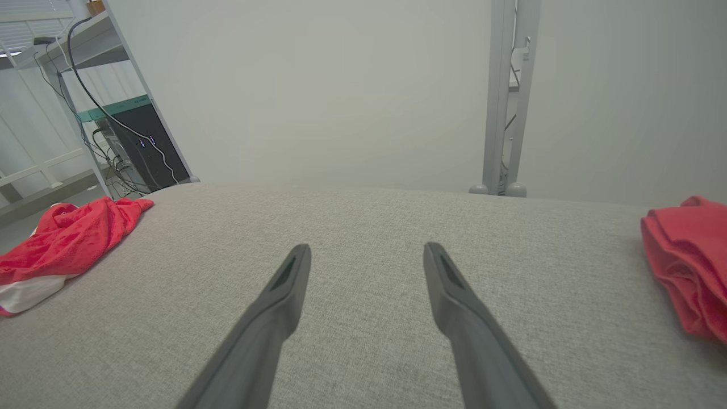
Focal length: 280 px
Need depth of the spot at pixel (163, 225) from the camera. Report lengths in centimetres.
Roughly 36.5 centimetres
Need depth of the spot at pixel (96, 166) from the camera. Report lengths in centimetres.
Roughly 153.6 centimetres
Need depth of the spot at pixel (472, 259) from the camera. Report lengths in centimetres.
Roughly 21.7 centimetres
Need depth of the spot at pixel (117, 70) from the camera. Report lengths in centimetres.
Roughly 214.7 centimetres
